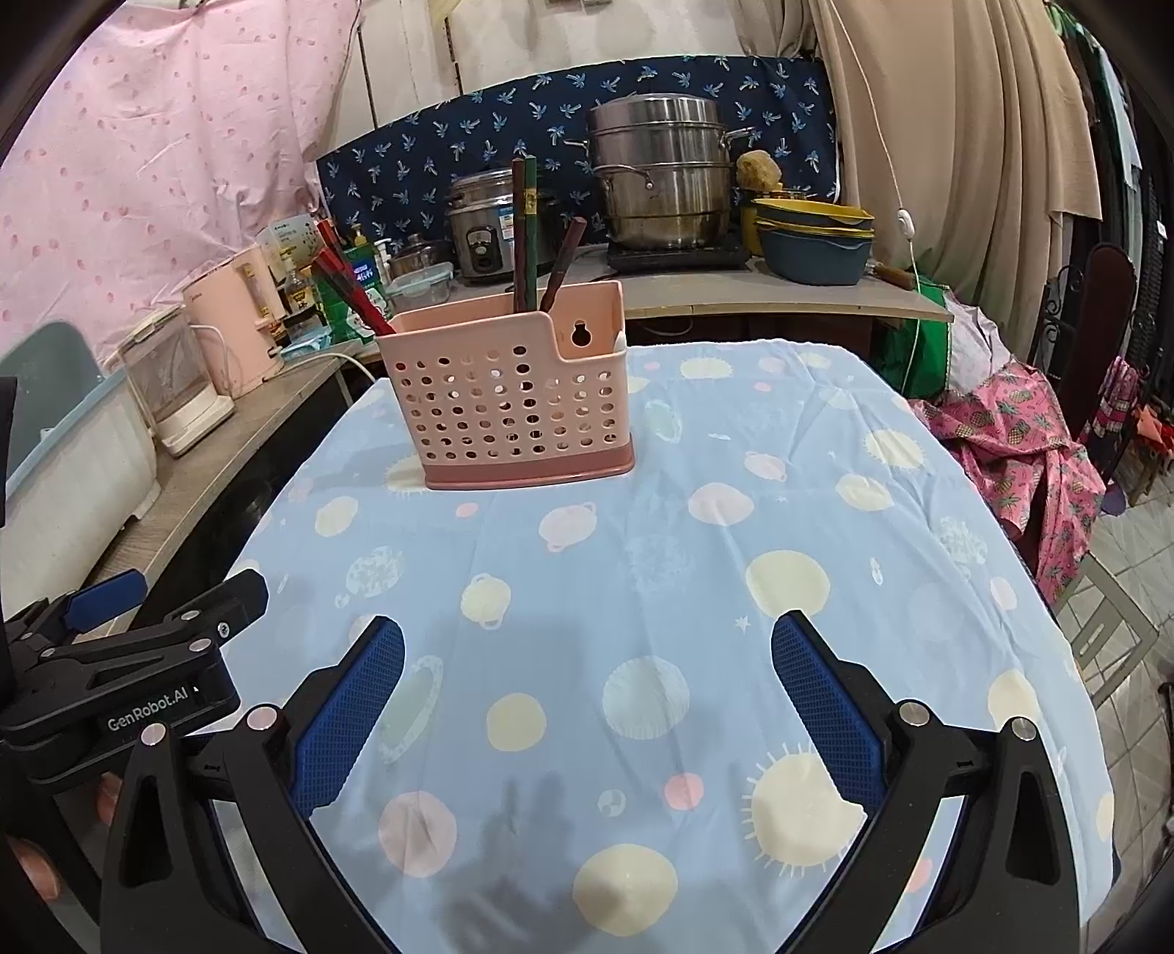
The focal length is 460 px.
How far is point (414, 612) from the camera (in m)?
0.285
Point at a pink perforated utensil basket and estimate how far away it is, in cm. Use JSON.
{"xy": [507, 398], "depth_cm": 32.9}
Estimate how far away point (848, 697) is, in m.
0.073
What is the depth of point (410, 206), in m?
1.044
